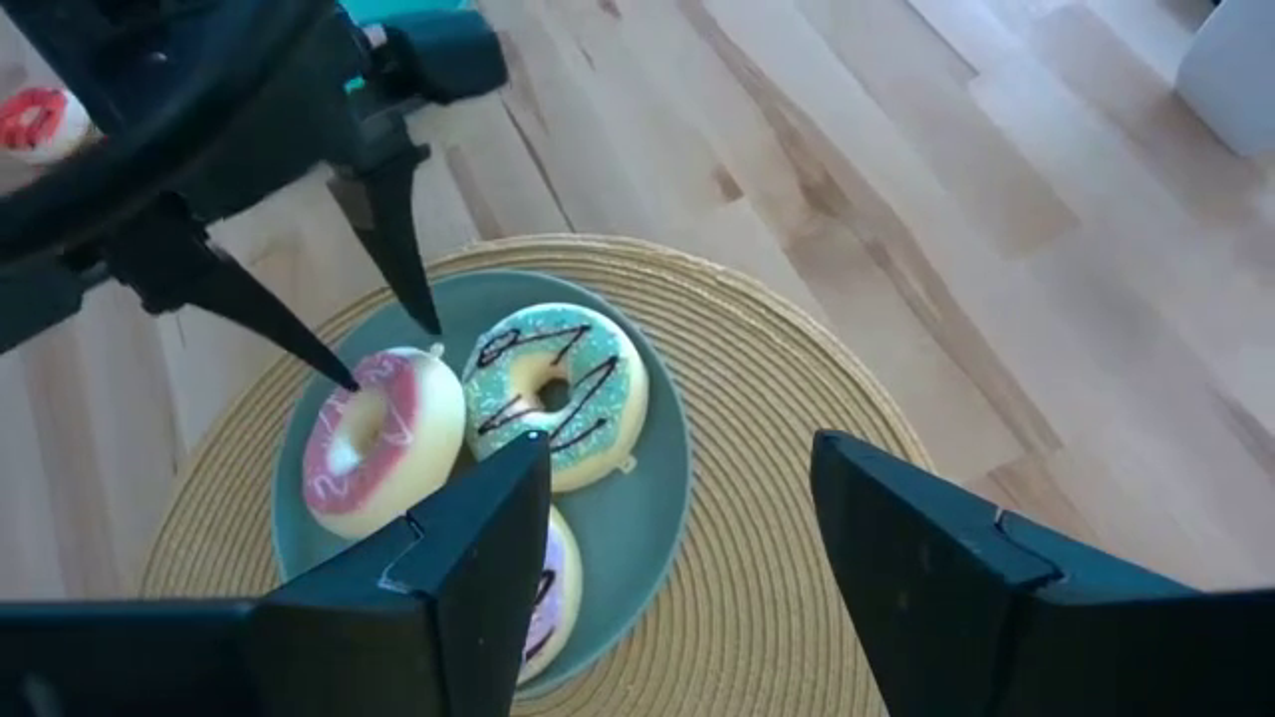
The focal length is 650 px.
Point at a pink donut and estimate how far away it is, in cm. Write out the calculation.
Pixel: (383, 447)
Endpoints: (312, 512), (451, 373)
Apparent span = sqrt((451 - 312)^2 + (512 - 373)^2) = 197 px
True span ≈ 7.5 cm
Depth = focal length * true span / apparent span = 650 * 7.5 / 197 = 24.7 cm
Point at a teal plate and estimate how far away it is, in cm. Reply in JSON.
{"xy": [626, 514], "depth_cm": 27.2}
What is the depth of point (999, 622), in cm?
6.3
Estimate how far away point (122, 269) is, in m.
0.188
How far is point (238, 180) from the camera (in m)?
0.202
